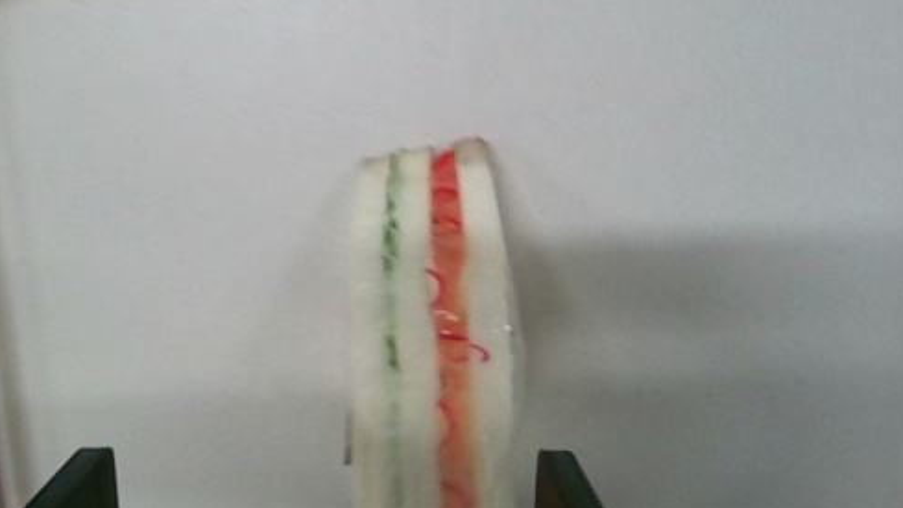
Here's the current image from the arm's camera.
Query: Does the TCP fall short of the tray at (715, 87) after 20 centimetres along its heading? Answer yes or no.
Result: no
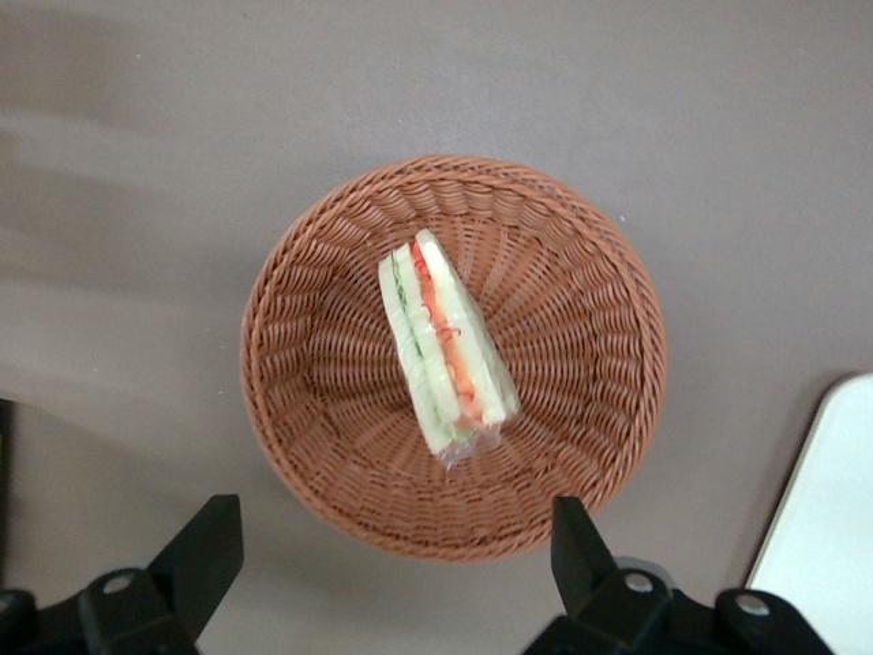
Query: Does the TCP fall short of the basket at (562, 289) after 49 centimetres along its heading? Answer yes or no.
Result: no
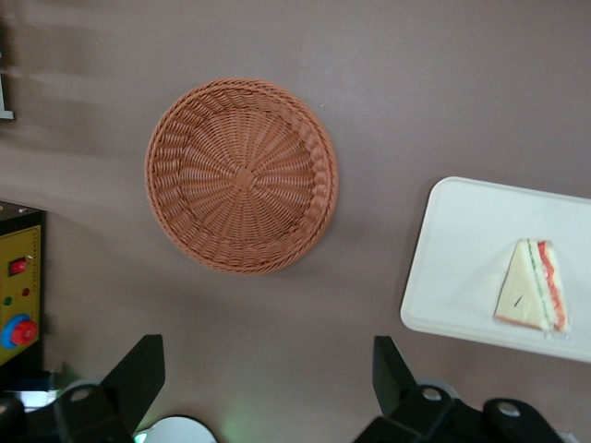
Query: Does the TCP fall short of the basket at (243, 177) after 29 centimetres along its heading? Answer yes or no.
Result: yes
